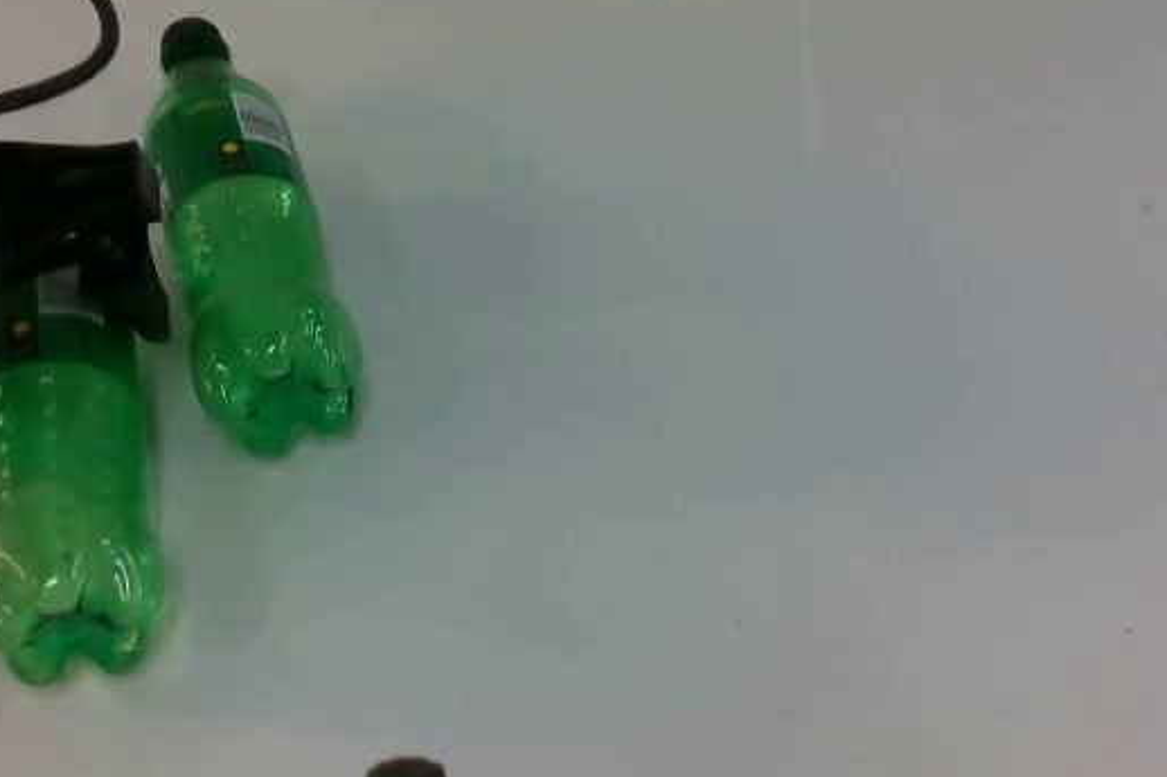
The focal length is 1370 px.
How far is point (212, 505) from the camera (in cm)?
50.2
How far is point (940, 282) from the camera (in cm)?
56.2
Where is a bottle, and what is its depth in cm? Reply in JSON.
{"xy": [275, 361], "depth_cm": 48.0}
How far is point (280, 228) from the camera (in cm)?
50.9
